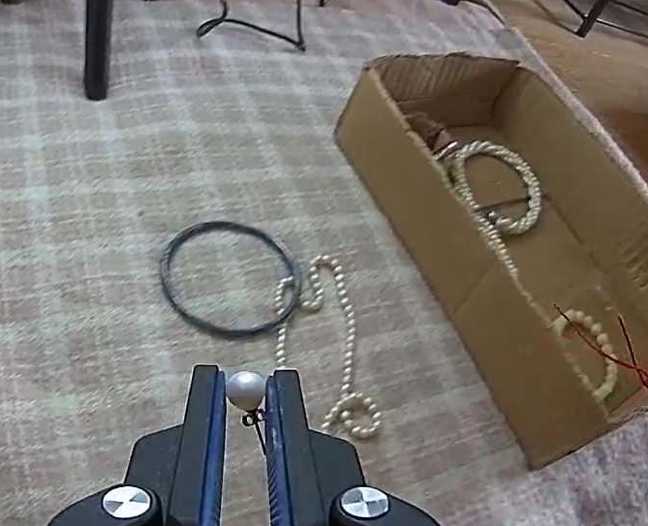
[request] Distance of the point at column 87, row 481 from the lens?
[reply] roughly 21.4 cm
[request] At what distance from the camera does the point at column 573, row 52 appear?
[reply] roughly 160.3 cm
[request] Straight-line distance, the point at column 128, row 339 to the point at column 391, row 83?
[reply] roughly 24.0 cm
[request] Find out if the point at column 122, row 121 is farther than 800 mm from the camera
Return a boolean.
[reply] false
